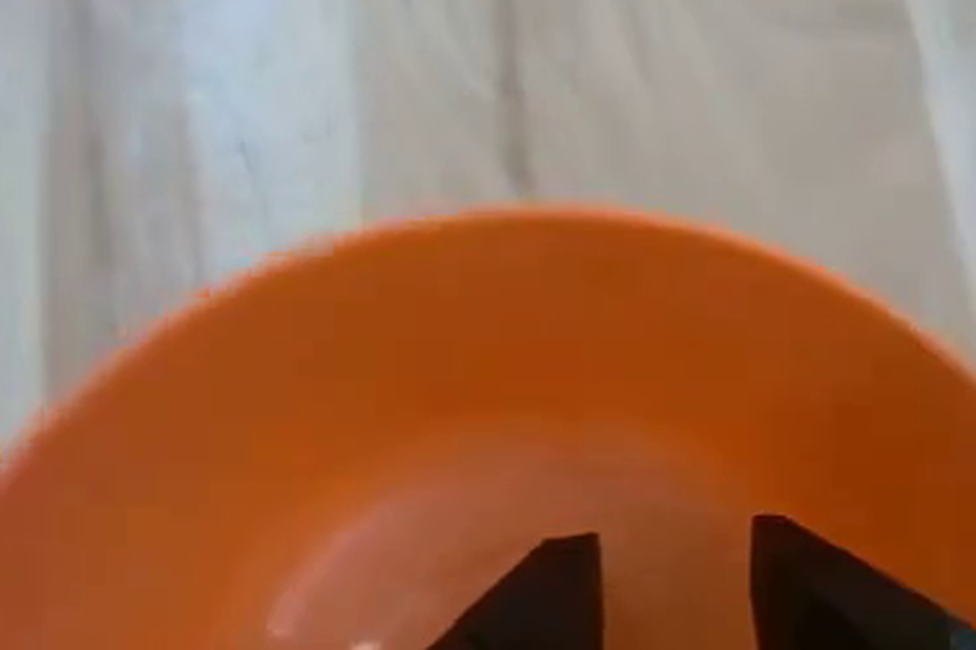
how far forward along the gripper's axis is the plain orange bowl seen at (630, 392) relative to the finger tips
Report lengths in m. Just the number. 0.021
